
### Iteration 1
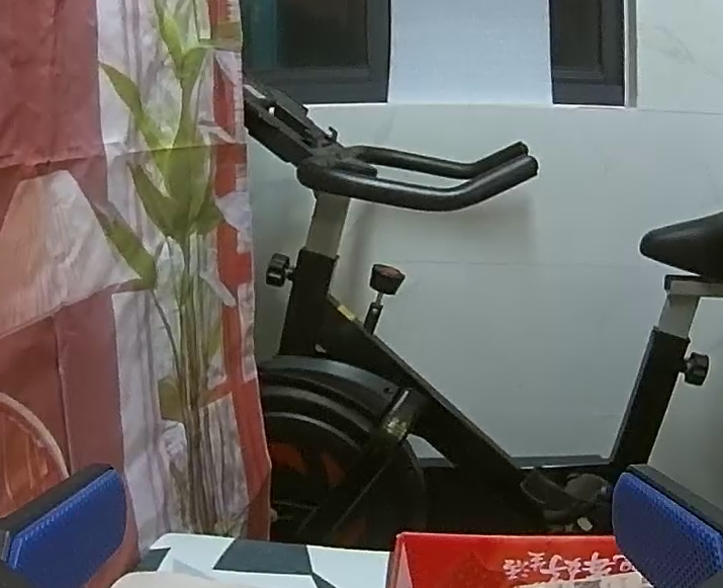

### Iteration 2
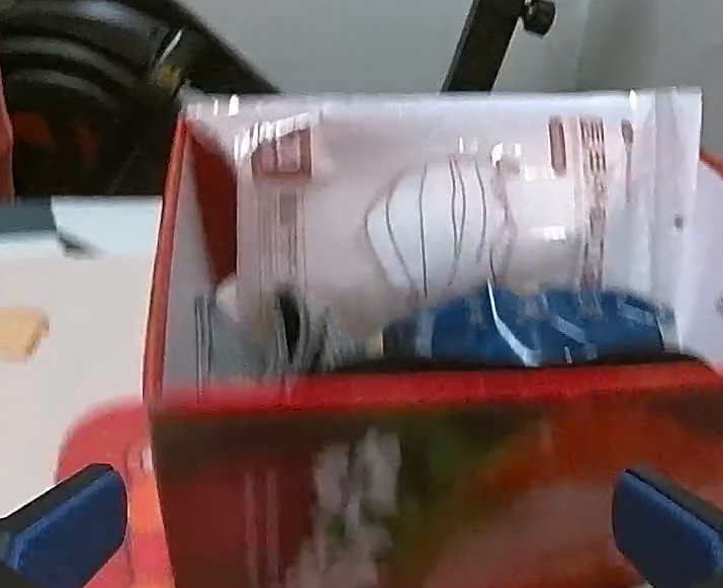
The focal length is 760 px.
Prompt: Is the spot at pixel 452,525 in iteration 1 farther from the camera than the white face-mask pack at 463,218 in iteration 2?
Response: yes

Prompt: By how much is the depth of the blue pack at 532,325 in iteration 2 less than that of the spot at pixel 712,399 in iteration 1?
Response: 1.06m

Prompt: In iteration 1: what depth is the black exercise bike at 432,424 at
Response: 1.22m

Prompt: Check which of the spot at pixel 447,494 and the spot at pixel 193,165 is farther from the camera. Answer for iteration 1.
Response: the spot at pixel 447,494

